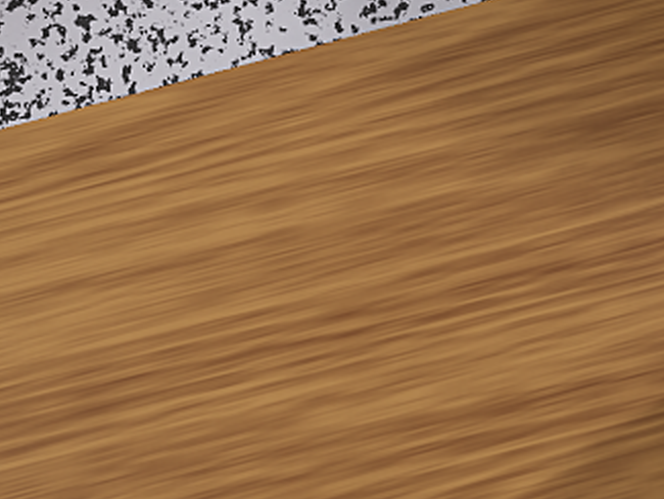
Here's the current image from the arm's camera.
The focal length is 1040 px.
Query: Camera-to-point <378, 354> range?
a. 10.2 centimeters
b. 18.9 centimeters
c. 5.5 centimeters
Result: b. 18.9 centimeters
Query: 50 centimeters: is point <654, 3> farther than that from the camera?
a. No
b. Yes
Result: a. No
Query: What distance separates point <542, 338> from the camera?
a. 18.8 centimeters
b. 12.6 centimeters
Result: a. 18.8 centimeters
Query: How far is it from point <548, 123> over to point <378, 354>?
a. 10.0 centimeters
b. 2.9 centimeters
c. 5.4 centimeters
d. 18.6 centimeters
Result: c. 5.4 centimeters
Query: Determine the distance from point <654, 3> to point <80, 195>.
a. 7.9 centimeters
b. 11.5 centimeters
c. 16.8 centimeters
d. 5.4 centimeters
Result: b. 11.5 centimeters
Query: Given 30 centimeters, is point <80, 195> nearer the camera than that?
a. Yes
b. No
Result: a. Yes
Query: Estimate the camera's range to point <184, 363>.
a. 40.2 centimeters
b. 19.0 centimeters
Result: b. 19.0 centimeters
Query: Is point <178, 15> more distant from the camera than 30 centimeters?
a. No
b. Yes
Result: a. No
